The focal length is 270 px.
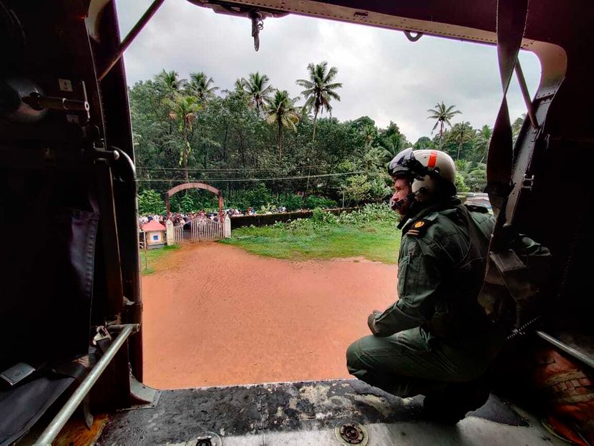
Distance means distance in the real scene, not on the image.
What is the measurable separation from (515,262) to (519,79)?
1295 mm

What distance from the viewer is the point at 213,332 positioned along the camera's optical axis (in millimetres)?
7418

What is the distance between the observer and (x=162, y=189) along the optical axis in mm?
20156

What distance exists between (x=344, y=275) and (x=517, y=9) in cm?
1086

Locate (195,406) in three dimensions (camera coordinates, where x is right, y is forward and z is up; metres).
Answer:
(-0.72, 1.92, -1.31)

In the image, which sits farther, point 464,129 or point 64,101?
point 464,129

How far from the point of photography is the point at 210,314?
27.0 ft

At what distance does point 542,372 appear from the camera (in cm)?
192

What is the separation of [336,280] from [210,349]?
5636mm

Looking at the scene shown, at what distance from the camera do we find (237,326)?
7688 millimetres

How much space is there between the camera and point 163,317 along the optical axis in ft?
26.3

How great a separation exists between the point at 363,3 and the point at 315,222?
17845 mm

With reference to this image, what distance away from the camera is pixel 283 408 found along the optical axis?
6.27 feet

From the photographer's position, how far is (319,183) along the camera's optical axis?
22281 mm

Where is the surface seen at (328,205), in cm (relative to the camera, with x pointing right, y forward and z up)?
(256, 2167, 144)

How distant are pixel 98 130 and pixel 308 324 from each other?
7449 mm

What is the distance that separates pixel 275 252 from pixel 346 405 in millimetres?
12001

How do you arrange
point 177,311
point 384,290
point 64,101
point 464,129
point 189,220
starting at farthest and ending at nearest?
point 464,129
point 189,220
point 384,290
point 177,311
point 64,101

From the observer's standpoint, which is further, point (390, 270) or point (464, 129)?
point (464, 129)

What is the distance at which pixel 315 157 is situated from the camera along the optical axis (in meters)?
22.6

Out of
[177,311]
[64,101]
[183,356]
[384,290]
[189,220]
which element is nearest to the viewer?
[64,101]

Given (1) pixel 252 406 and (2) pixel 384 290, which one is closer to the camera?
(1) pixel 252 406

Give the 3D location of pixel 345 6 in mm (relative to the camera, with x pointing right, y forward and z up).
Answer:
(269, 1498, 1202)
